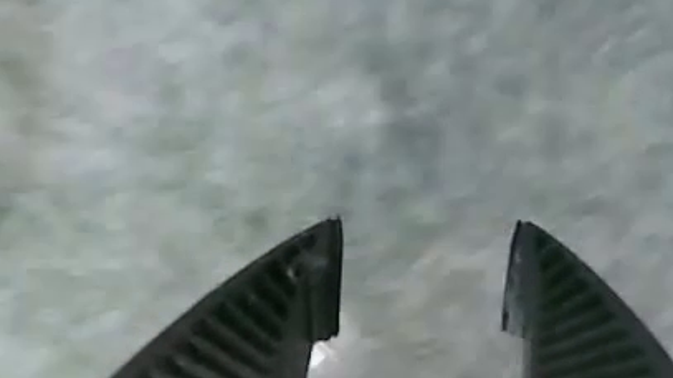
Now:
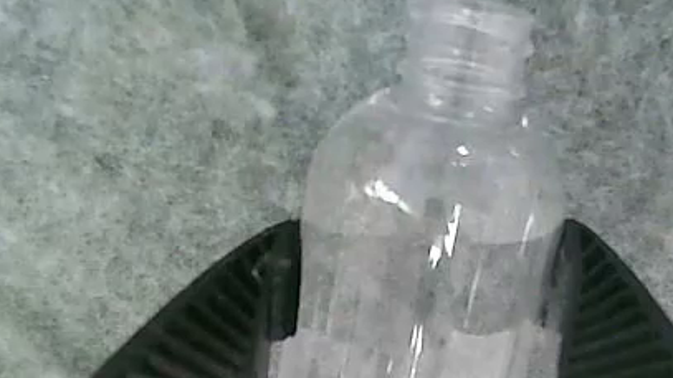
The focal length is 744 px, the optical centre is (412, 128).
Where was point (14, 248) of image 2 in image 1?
hidden
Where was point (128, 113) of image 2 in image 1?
[267, 169]
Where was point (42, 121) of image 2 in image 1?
[194, 195]
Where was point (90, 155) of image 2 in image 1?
[242, 217]
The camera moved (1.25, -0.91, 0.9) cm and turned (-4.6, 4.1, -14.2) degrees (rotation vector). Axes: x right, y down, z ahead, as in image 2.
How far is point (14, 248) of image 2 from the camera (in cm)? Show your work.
Match in image 1: hidden, so can't triangulate
Estimated depth: about 13.9 cm
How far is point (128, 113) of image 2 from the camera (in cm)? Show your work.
Match in image 1: (267, 169)
Lens distortion: small
With the camera's turn undone = (267, 169) rotated by (4.6, -4.1, 14.2) degrees = (213, 66)
Parallax in x = 213 - 128 = 85 px
Pixels from centre = 213 - 412 = -199 px
Depth = (focal length * move right - pixels from centre * move ahead) / parallax = (744 * 1.25 - (-199) * 0.9) / 85 = (930 - (-179.1)) / 85 = 1109.1 / 85 = 13.0 cm
